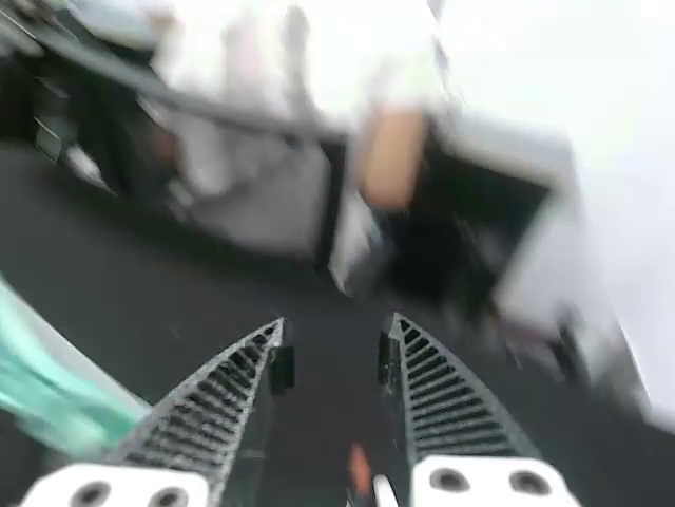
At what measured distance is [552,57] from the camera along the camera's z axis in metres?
0.795

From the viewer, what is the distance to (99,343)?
1.296 ft

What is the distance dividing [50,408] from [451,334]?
14.41 inches

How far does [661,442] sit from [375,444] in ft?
0.916

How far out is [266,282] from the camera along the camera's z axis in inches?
20.11

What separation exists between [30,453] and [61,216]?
299 millimetres

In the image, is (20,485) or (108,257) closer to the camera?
(20,485)

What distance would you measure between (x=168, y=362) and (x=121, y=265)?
140mm

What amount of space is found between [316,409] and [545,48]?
2.332 feet

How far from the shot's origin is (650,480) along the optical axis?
40.0cm

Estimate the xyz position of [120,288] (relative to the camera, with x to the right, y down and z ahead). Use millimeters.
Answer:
(-199, 40, 454)

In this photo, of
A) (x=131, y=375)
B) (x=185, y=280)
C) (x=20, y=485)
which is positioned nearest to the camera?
(x=20, y=485)

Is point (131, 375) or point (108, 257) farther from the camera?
point (108, 257)

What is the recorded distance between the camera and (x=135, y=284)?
464 mm

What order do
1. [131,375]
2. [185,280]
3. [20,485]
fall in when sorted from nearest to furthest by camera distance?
[20,485] → [131,375] → [185,280]

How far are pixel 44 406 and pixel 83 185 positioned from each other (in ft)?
1.113

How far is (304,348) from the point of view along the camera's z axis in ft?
1.453

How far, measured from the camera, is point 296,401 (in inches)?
15.35

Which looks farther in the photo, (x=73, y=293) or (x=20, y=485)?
(x=73, y=293)

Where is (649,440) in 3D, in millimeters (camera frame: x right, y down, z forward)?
(291, 178, 437)

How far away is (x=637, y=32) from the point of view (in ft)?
2.410

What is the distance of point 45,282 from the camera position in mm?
440

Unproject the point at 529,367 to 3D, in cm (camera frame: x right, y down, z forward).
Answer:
(20.2, 12.2, 49.0)
